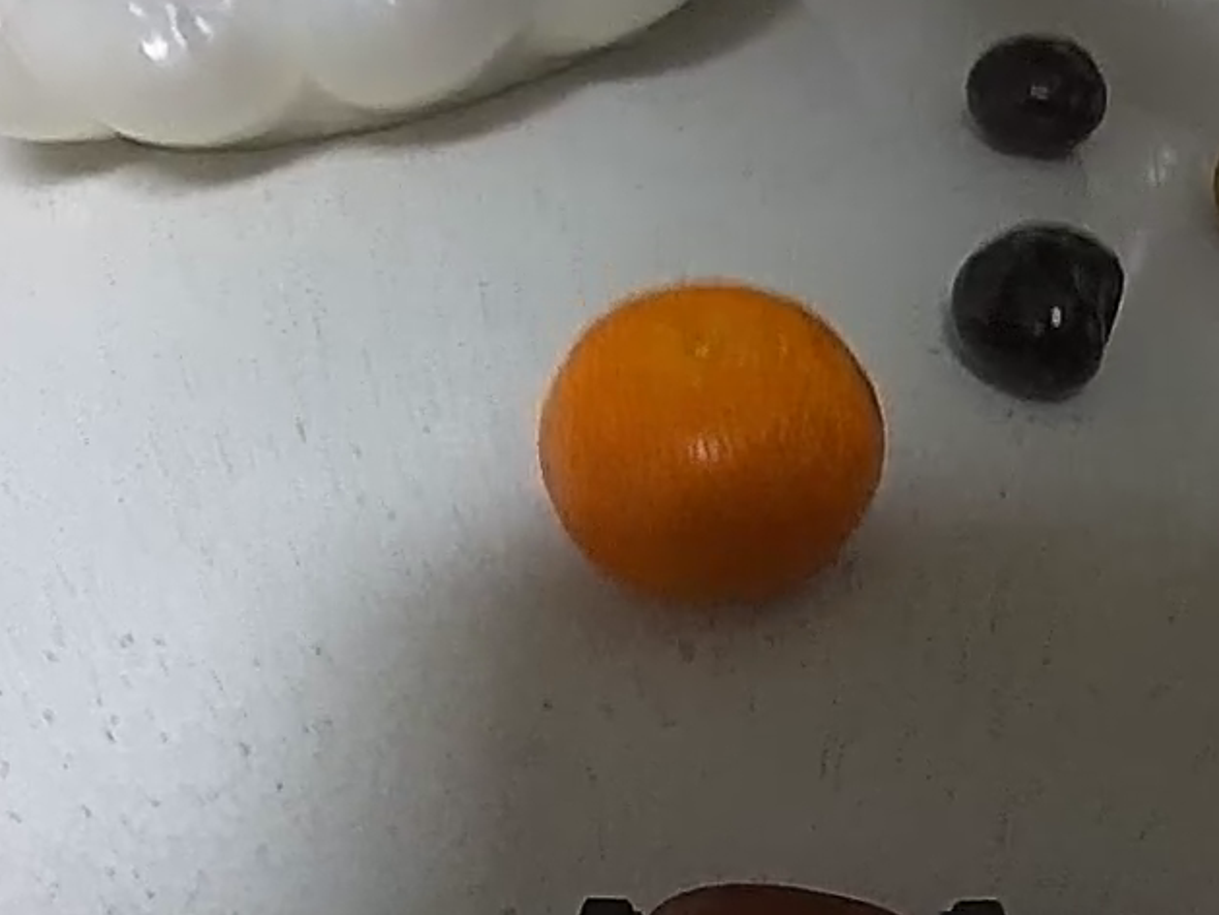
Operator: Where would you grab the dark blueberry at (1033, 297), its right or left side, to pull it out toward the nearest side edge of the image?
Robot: right
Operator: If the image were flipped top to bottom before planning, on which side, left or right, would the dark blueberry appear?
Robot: right
